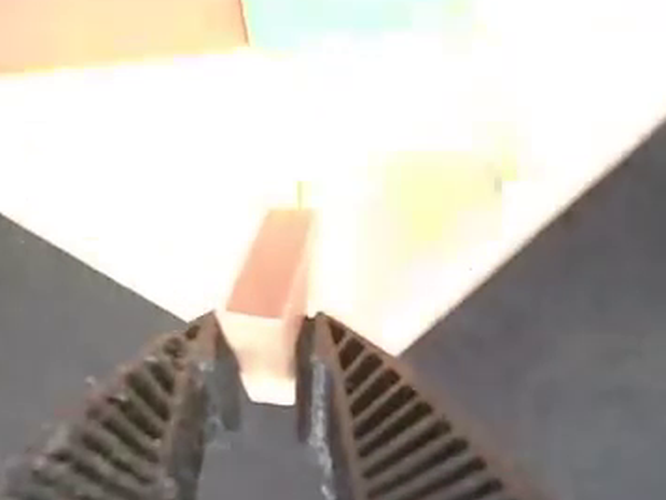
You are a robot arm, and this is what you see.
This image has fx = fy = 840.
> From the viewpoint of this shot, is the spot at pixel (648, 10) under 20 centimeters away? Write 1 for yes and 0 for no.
1
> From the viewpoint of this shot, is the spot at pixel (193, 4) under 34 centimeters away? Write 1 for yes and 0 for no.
1
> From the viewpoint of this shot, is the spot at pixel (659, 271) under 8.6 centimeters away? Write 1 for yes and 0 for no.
0
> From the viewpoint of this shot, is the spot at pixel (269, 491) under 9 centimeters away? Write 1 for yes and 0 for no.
0
